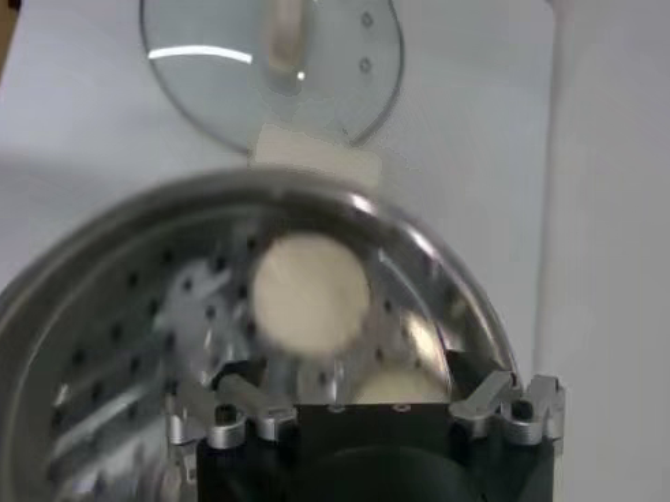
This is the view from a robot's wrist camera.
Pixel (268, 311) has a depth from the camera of 28.2 cm.
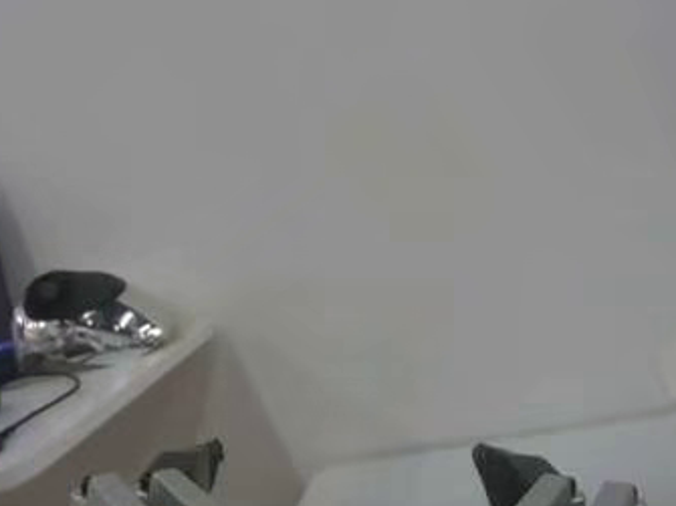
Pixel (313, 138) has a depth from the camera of 73.4 cm.
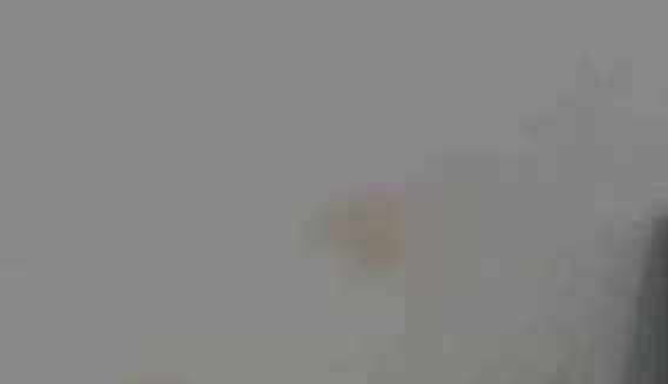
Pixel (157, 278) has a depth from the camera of 64.8 cm.
